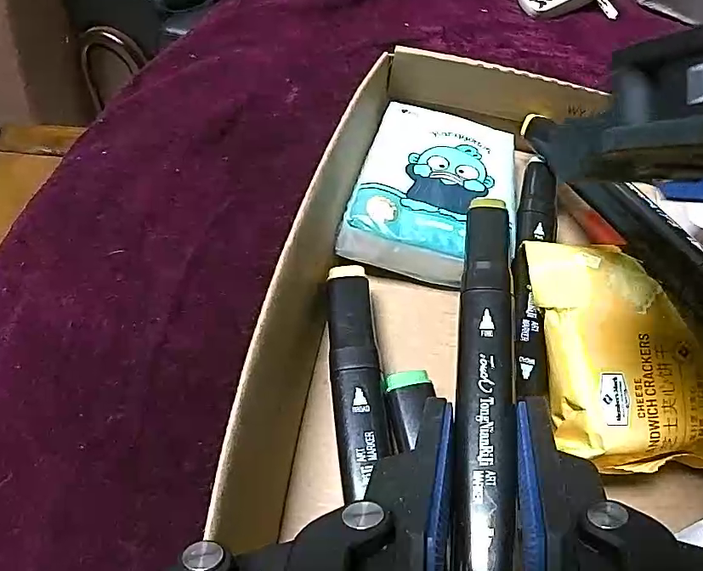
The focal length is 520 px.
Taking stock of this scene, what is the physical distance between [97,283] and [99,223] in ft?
0.087

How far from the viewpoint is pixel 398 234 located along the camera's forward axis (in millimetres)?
156

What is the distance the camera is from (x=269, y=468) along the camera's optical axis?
121 millimetres

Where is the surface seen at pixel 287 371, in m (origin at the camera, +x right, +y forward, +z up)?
(-0.017, 0.134, -0.022)

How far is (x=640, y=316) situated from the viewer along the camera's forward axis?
0.412 feet

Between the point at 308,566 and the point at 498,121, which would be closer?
the point at 308,566

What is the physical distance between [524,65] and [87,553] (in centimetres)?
29.5

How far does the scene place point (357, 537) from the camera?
0.247 ft

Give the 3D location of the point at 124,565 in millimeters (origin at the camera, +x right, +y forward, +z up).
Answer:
(-64, 114, -71)

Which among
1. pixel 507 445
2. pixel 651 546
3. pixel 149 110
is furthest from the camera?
pixel 149 110

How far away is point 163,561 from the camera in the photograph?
0.381 ft

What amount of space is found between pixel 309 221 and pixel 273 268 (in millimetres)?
30

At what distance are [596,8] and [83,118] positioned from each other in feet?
4.091

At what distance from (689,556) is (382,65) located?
0.187 meters

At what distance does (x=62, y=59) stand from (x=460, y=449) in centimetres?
130.1

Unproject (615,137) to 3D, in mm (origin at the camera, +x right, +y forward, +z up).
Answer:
(39, 70, 23)

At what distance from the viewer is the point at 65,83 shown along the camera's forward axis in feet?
3.506

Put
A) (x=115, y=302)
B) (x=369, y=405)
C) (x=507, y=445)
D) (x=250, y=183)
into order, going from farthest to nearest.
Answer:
(x=250, y=183), (x=115, y=302), (x=369, y=405), (x=507, y=445)

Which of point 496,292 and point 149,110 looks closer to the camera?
point 496,292

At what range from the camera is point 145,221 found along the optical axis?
0.580 feet

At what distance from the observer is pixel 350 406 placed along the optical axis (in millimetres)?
131

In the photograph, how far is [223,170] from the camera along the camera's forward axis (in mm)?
193

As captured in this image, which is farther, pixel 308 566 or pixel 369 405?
pixel 369 405
